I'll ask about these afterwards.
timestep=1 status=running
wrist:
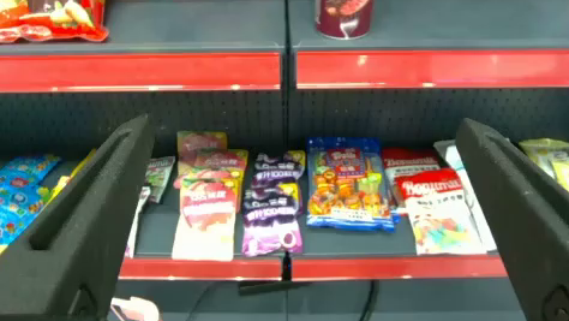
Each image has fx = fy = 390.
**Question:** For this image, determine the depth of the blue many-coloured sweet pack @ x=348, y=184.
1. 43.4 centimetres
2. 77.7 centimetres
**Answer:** 2

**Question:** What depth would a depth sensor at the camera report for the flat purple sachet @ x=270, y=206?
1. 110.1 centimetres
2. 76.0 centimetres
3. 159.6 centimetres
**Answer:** 2

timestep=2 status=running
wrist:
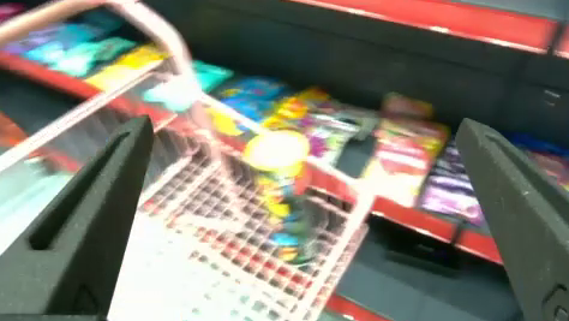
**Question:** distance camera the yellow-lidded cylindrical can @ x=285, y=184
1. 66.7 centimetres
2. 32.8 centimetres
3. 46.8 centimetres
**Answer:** 3

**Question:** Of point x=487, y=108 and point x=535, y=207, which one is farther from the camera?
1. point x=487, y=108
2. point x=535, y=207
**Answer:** 1

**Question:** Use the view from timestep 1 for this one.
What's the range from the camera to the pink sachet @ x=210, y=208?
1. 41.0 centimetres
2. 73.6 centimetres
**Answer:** 2

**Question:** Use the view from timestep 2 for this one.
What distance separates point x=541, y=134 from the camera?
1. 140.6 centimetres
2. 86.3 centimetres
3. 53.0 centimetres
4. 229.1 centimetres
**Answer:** 2

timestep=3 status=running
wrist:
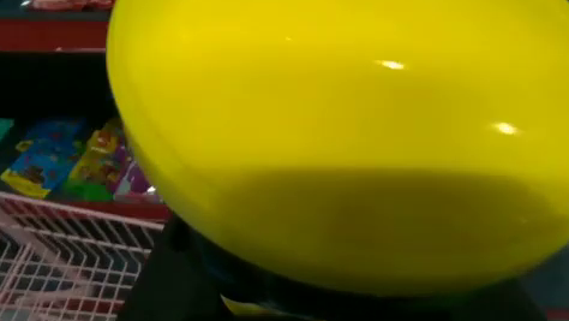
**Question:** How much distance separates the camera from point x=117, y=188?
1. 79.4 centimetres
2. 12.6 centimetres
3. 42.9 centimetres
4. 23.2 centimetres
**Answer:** 1

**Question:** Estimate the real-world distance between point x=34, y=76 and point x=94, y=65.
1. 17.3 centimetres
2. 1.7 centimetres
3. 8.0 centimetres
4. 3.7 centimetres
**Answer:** 1

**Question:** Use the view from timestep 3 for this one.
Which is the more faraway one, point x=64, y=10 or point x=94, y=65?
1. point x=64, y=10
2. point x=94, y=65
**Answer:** 2

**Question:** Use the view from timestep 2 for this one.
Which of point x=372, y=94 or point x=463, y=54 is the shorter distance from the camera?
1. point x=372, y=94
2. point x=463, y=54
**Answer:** 2

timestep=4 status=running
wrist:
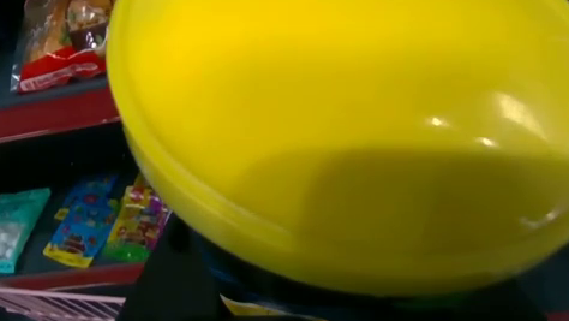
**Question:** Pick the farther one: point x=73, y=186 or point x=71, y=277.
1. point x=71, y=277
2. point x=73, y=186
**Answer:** 2

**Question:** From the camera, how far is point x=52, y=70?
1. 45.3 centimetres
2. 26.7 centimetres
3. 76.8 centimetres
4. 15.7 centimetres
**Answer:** 1

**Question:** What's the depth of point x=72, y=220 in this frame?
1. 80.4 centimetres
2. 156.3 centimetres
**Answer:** 1

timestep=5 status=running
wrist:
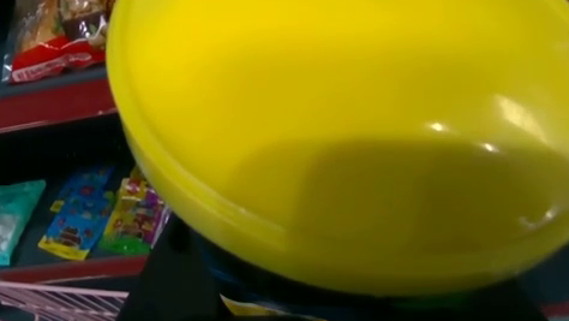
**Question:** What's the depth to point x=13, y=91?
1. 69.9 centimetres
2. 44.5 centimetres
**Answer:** 2

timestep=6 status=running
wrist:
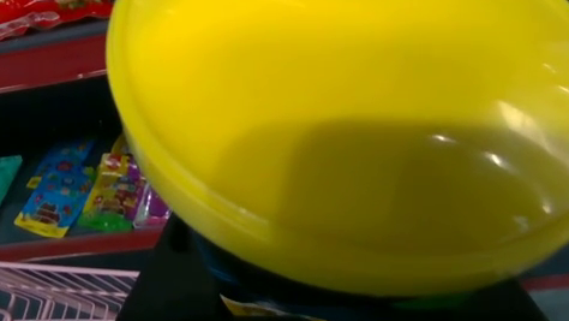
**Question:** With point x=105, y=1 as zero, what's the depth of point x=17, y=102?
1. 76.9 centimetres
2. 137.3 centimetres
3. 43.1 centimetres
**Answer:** 3

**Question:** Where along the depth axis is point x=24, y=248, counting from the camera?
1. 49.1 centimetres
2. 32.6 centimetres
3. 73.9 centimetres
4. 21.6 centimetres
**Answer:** 3

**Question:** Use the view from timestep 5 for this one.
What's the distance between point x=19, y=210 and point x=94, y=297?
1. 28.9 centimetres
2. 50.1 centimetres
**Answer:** 2

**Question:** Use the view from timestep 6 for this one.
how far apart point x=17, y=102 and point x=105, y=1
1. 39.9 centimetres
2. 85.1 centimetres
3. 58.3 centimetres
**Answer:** 3

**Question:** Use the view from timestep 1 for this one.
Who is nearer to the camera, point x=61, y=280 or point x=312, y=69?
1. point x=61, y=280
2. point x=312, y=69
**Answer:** 1

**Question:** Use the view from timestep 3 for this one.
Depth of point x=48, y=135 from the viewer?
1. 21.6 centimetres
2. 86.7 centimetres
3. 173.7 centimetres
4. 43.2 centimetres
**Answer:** 2

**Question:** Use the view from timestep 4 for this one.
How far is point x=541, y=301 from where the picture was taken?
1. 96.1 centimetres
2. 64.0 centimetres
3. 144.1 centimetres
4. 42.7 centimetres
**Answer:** 1

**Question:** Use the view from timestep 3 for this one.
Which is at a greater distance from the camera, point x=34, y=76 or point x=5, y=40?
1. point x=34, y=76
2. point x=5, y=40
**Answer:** 1

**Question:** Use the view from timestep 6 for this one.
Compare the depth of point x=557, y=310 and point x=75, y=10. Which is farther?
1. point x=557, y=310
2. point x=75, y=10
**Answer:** 1

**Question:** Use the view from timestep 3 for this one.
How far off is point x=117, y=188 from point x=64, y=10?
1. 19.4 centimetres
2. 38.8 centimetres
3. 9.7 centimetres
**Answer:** 2

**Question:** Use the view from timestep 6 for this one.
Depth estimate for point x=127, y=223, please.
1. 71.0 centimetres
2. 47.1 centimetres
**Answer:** 1

